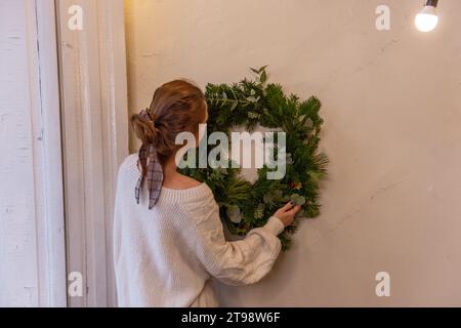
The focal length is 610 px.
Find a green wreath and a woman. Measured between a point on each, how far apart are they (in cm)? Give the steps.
Green wreath: at (298, 153), depth ≈ 202.0 cm
Woman: at (179, 217), depth ≈ 175.8 cm
Gap across the image ≈ 42.0 cm
Depth gap = 202.0 - 175.8 = 26.2 cm
Distance = sqrt(gap across the image^2 + depth gap^2) = sqrt(42.0^2 + 26.2^2) = 49.5 cm
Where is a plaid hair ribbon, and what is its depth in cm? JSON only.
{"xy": [149, 170], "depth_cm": 176.4}
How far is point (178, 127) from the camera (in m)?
1.74
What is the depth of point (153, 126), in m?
1.73
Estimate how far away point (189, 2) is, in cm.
205.4
